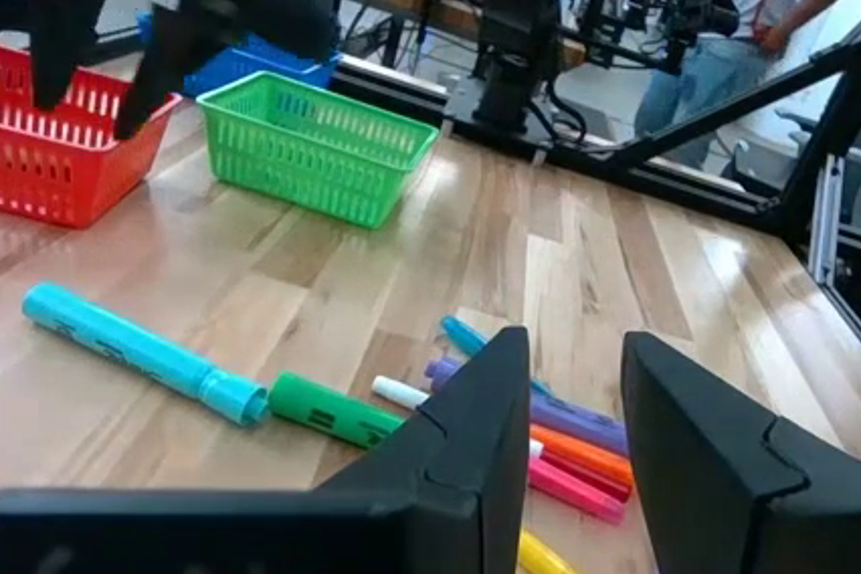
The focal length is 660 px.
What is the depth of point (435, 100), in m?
0.782
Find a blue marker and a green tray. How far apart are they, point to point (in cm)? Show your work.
Blue marker: at (53, 306), depth ~ 29.9 cm
Green tray: at (310, 146), depth ~ 45.1 cm
Difference across the image ~ 11.9 cm
Depth difference = 45.1 - 29.9 = 15.2 cm
Straight-line distance = sqrt(difference across the image**2 + depth difference**2) = sqrt(11.9**2 + 15.2**2) = 19.3 cm
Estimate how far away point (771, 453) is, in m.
0.066
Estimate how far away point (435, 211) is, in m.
0.556
